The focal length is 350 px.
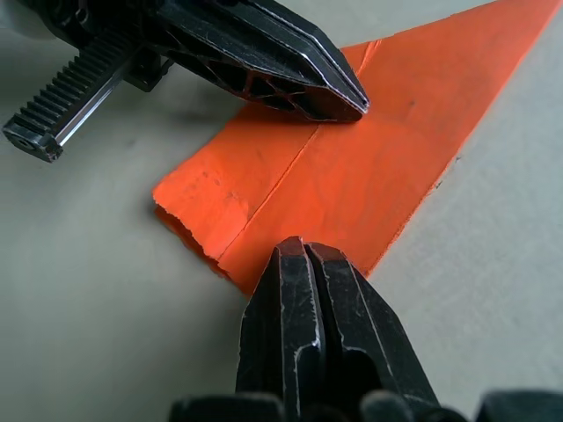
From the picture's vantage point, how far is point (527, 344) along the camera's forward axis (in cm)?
8.9

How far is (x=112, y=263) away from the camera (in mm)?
122

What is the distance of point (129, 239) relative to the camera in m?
0.124

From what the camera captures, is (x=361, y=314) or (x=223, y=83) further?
(x=223, y=83)

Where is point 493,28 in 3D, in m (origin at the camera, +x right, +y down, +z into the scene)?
(0.074, -0.063, 0.119)

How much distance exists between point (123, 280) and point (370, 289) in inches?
3.44

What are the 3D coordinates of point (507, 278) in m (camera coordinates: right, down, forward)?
(0.063, 0.019, 0.096)

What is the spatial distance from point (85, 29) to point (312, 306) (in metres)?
0.114

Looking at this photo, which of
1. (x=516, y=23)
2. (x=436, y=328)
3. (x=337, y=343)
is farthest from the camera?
(x=516, y=23)

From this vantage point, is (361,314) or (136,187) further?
(136,187)

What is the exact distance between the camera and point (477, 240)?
100 mm

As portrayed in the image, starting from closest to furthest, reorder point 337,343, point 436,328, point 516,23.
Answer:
point 337,343, point 436,328, point 516,23

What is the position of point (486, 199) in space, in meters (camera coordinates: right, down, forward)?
(0.062, -0.003, 0.103)

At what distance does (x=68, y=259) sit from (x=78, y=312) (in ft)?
0.068

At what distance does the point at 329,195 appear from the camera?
0.110 meters

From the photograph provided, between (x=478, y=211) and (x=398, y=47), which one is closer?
(x=478, y=211)

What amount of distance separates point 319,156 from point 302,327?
0.231 ft

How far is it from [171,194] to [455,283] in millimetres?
91

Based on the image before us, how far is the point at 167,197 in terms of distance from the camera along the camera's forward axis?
11.4 cm

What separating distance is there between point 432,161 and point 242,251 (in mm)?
66

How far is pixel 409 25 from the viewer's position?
0.428ft

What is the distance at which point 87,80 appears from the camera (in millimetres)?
103

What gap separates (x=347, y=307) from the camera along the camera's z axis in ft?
0.216
